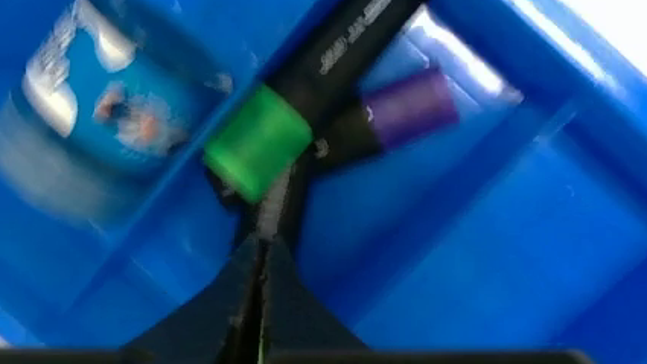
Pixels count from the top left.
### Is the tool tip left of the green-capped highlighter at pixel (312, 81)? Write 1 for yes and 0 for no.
1

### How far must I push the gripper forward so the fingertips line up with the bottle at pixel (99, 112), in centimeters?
In the gripper's forward direction, the gap from the tips to the bottle at pixel (99, 112) measures 6.3 cm.

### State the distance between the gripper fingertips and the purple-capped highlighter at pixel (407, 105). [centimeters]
The purple-capped highlighter at pixel (407, 105) sits 10.6 cm from the gripper's fingertips.

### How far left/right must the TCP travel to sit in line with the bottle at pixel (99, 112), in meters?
For the fingers to line up with the bottle at pixel (99, 112), the hand should shift 0.058 m to the left.

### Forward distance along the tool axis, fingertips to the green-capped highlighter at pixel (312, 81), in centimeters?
The along-axis distance from the fingertips to the green-capped highlighter at pixel (312, 81) works out to 8.6 cm.

